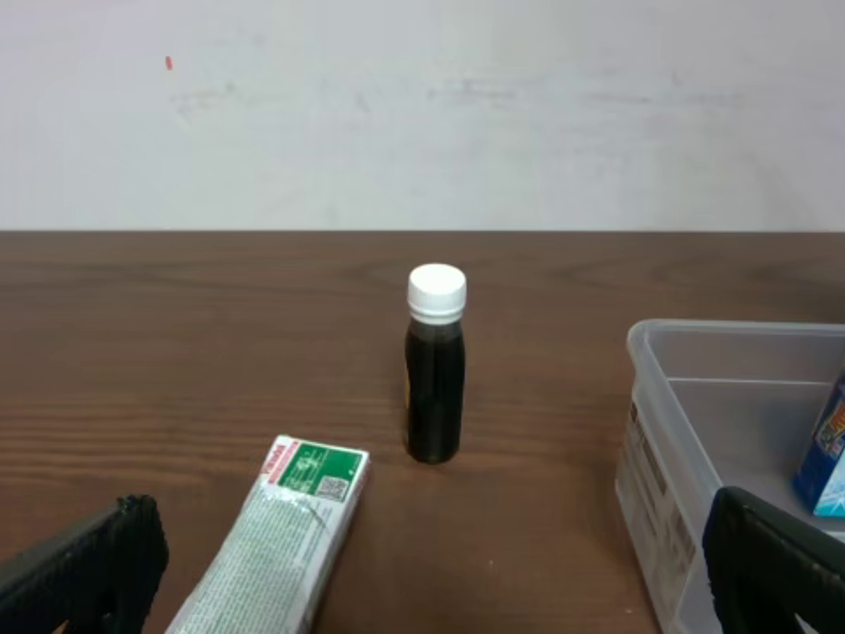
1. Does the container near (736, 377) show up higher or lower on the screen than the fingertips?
higher
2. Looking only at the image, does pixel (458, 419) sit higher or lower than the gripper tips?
higher
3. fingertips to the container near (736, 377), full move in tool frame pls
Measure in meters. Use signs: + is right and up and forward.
0.162, -0.083, 0.178
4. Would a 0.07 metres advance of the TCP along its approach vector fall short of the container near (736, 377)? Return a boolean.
true
